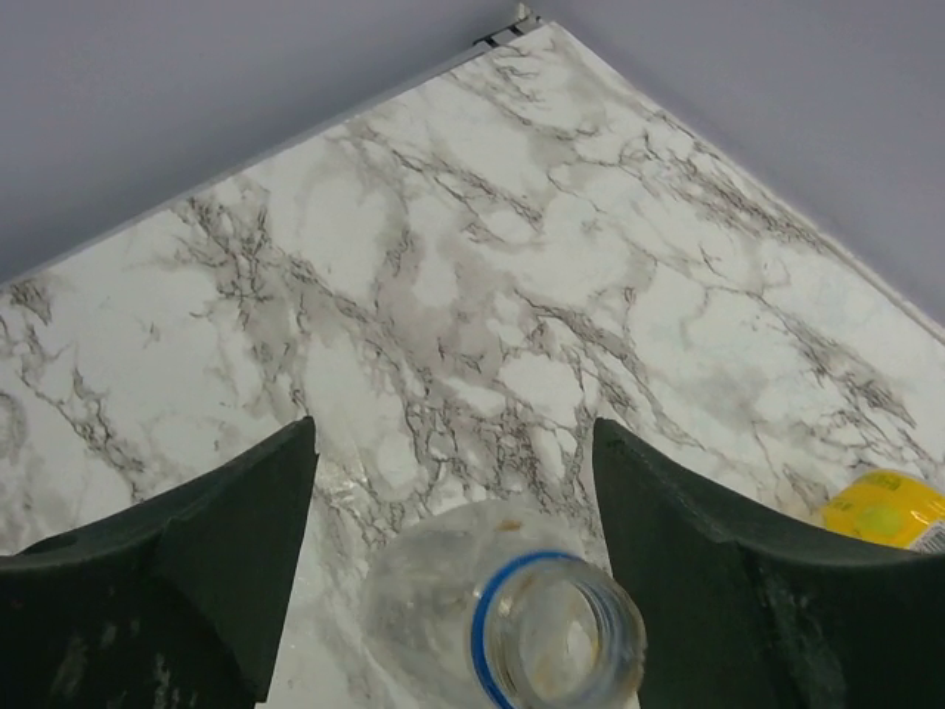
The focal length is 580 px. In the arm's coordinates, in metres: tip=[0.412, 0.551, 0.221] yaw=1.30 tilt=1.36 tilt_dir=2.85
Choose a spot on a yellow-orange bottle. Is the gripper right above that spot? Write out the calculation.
Yellow-orange bottle: pixel (888, 508)
Where the gripper would land: (440, 561)
Gap right in the picture ≈ 0.222 m
Gap up in the picture ≈ 0.013 m
Picture right, in the arm's axes = (cos(yaw), sin(yaw)) = (cos(1.30), sin(1.30)) = (0.267, 0.964)
Picture up, in the arm's axes = (-sin(yaw), cos(yaw)) = (-0.964, 0.267)
Move = gap right × picture right + gap up × picture up = 0.222 × (0.267, 0.964) + 0.013 × (-0.964, 0.267) = (0.047, 0.217) m
Target = tip + move = (0.412, 0.551) + (0.047, 0.217) = (0.459, 0.768) m
Length of the move = √(0.047² + 0.217²) = 0.222 m
Lined up (within 0.02 m)? 0.222 ≥ 0.02, so no
